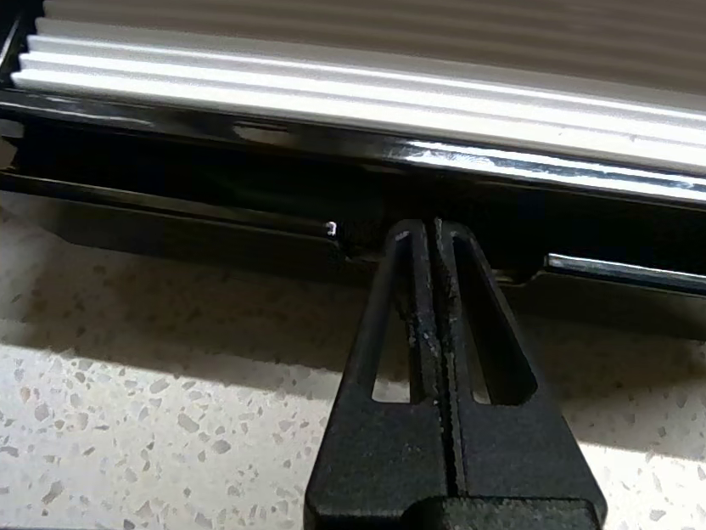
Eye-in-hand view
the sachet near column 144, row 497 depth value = no sachet in view
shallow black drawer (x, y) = column 161, row 223
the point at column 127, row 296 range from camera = 0.166 m
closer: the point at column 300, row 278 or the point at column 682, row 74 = the point at column 682, row 74
